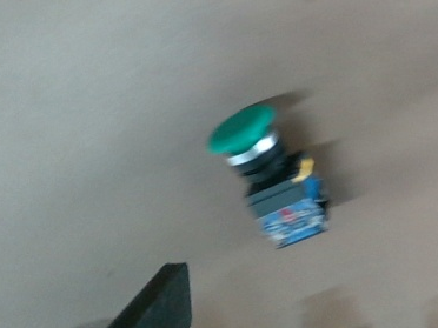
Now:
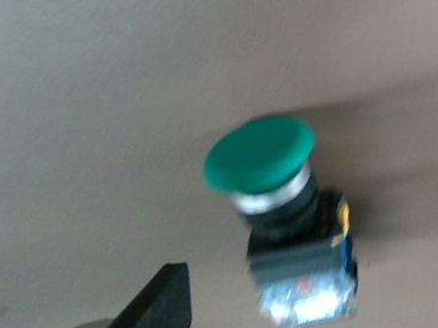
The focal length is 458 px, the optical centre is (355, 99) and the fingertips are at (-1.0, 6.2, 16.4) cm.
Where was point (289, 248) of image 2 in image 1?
[271, 187]
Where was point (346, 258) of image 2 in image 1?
[315, 192]
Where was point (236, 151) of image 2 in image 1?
[224, 129]
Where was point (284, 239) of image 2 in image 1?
[267, 182]
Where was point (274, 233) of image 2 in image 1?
[259, 179]
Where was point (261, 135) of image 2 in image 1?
[239, 118]
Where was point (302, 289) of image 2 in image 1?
[286, 216]
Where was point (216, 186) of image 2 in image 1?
[215, 153]
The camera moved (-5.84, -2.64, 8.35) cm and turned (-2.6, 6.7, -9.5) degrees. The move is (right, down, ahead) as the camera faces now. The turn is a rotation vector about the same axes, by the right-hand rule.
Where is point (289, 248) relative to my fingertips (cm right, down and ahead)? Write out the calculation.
In image 1: (271, 187)
Lens distortion: small
With the camera's turn undone = (271, 187) rotated by (2.6, -6.7, 9.5) degrees = (203, 148)
Shift in y = 148 - 248 = -100 px
Pixels from centre = 148 - 99 = 49 px
Depth = (focal length * move down - pixels from centre * move ahead) / shift = (458 * (-2.64) - 49 * 8.35) / (-100) = (-1209.12 - 409.15) / (-100) = -1618.27 / (-100) = 16.2 cm
Right of the camera = (x - centre x) * depth / focal length = (289 - 355) * 16.2 / 458 = -2.3 cm
Down from the camera = (y - centre y) * depth / focal length = (248 - 99) * 16.2 / 458 = 5.3 cm
Offset = (right, down, depth) - fingertips = (-2.3, 5.3, 16.2) - (-1.0, 6.2, 16.4) = (-1.3, -0.9, -0.2) cm
Would closing now pinch that exact spot? yes
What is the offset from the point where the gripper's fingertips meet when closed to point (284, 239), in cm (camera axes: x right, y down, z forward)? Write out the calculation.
In image 1: (267, 182)
Lens distortion: small
With the camera's turn undone = (267, 182) rotated by (2.6, -6.7, 9.5) degrees = (200, 143)
Shift in y = 143 - 239 = -96 px
Pixels from centre = 143 - 99 = 44 px
Depth = (focal length * move down - pixels from centre * move ahead) / shift = (458 * (-2.64) - 44 * 8.35) / (-96) = (-1209.12 - 367.4) / (-96) = -1576.52 / (-96) = 16.4 cm
Right of the camera = (x - centre x) * depth / focal length = (284 - 355) * 16.4 / 458 = -2.5 cm
Down from the camera = (y - centre y) * depth / focal length = (239 - 99) * 16.4 / 458 = 5.0 cm
Offset = (right, down, depth) - fingertips = (-2.5, 5.0, 16.4) - (-1.0, 6.2, 16.4) = (-1.5, -1.2, 0.0) cm
Would closing now pinch that exact spot? maybe
